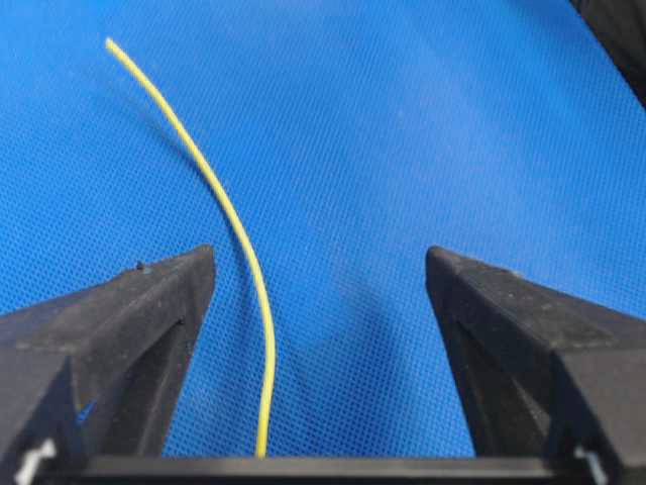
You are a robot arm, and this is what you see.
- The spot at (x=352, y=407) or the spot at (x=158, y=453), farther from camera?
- the spot at (x=352, y=407)
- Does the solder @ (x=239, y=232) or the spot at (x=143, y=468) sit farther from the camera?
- the solder @ (x=239, y=232)
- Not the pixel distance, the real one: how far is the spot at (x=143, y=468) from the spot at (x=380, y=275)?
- 108mm
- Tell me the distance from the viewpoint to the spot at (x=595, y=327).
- 100mm
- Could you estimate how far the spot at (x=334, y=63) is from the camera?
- 214mm
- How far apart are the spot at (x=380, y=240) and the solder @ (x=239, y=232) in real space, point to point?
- 41mm
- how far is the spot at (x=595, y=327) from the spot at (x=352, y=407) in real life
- 80mm
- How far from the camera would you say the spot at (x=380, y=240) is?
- 188mm
